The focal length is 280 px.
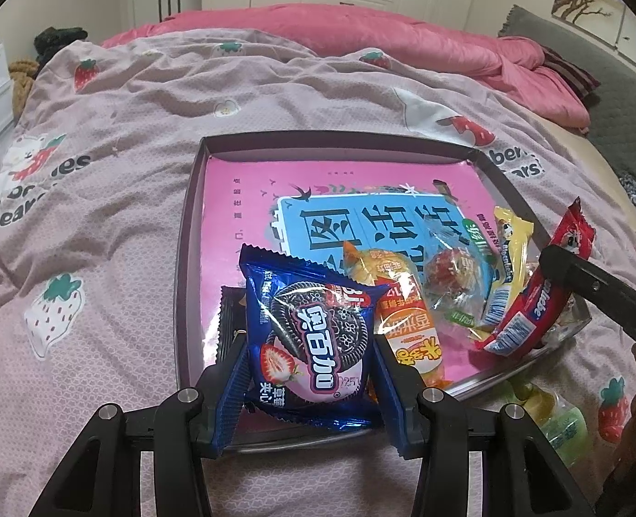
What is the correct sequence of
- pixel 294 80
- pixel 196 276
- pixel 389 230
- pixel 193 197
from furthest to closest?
pixel 294 80, pixel 389 230, pixel 193 197, pixel 196 276

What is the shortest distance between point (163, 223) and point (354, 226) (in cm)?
14.1

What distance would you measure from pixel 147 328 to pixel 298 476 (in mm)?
115

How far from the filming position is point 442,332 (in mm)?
162

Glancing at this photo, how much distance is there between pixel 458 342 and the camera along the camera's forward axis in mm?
161

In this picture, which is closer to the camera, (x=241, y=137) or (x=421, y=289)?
(x=421, y=289)

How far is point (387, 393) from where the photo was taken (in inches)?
3.27

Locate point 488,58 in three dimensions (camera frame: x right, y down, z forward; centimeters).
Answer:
(55.5, -65.7, 62.2)

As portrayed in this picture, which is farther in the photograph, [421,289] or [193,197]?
[193,197]

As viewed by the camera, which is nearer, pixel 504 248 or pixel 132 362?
pixel 132 362

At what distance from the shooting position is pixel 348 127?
304 millimetres

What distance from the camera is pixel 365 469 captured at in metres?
0.11

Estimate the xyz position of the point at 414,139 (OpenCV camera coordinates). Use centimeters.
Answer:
(9.9, -12.2, 26.0)

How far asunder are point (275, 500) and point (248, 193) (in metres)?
0.20

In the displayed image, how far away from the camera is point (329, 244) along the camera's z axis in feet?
0.64

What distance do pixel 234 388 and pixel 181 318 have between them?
56 millimetres

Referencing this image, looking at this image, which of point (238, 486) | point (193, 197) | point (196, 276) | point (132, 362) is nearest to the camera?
point (238, 486)

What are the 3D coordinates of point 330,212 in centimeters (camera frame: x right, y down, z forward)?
(1.0, -3.5, 21.4)

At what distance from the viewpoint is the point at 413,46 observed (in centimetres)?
52.2

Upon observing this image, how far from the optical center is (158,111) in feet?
0.86

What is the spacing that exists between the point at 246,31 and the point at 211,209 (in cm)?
43.1

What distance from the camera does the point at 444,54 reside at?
0.56 metres

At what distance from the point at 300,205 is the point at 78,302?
181mm
